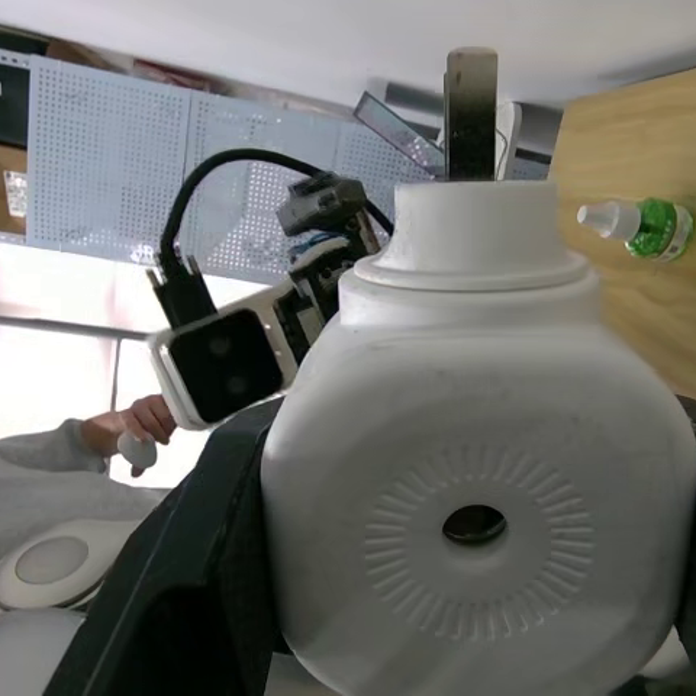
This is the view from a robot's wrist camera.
(1) would the bottle at (x=654, y=228) be more than 0.8 inches across
Answer in JSON.
Solution: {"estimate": true}
(2) Estimate the physical length of the bottle at (x=654, y=228) from the picture. I need it in inches. A rough figure will do. Answer in JSON.
Solution: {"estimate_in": 3}
(3) How far from the camera would you say the white cap at (x=616, y=218) is? I need it in inches. A rough figure will do. Answer in JSON.
Solution: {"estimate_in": 17}
(4) Guess how far the bottle at (x=654, y=228) is from the lens. I need it in inches. A rough figure will do. Answer in JSON.
Solution: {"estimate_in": 17}
